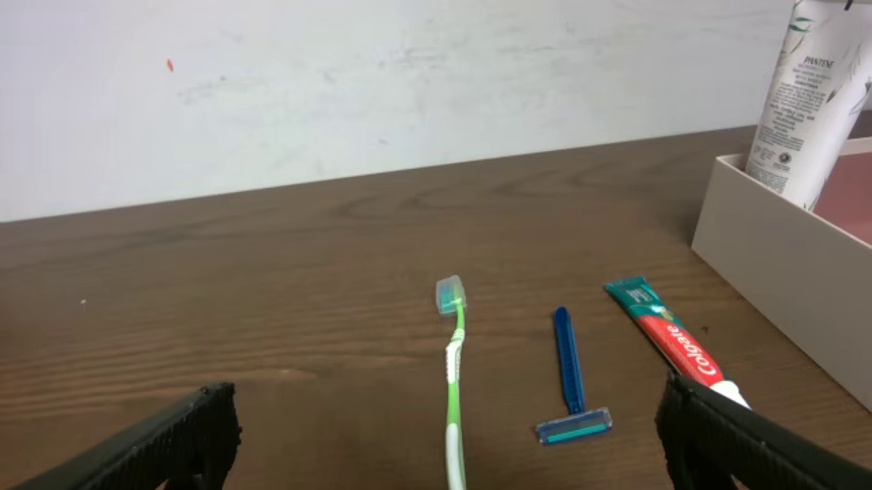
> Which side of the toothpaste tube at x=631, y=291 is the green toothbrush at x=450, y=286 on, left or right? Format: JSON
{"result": "left"}
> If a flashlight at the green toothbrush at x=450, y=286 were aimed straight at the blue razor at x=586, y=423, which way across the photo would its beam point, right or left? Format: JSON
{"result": "right"}
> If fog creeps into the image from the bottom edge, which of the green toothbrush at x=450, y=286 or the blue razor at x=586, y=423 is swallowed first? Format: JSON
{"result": "the blue razor"}
